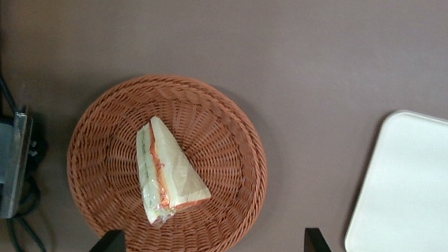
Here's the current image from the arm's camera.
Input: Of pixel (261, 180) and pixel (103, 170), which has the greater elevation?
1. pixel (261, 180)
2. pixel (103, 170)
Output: 1
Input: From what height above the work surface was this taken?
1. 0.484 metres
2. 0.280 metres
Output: 1
